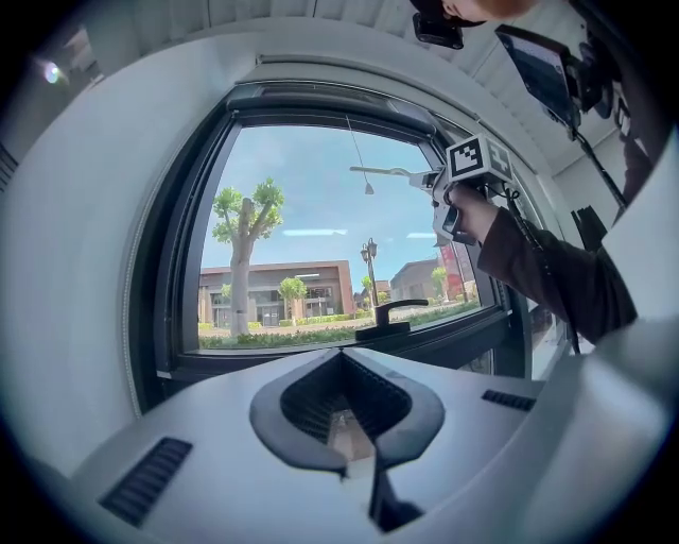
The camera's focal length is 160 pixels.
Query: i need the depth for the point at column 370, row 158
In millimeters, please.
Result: Approximately 508 mm
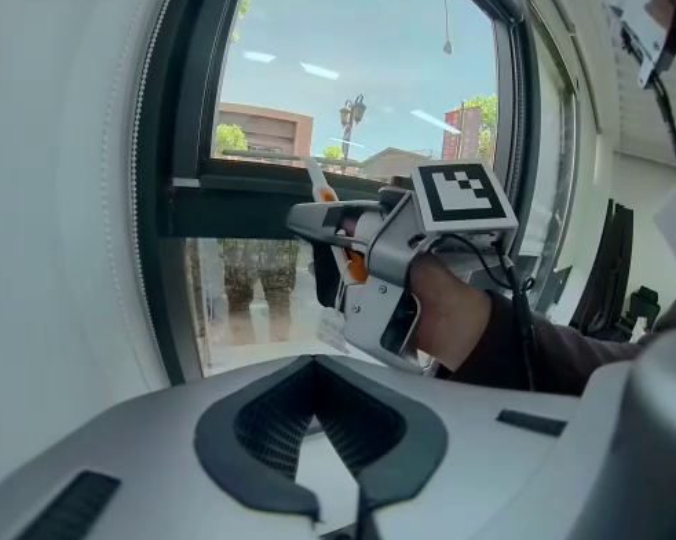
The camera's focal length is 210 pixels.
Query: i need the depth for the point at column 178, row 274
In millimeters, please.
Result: Approximately 258 mm
